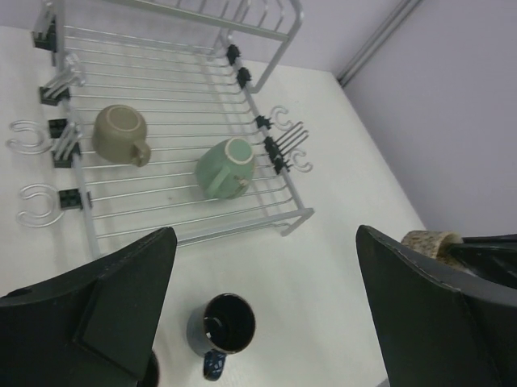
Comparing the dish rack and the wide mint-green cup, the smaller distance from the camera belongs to the wide mint-green cup.
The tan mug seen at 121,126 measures 5.8 cm across.
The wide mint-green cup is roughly 8.4 cm across.
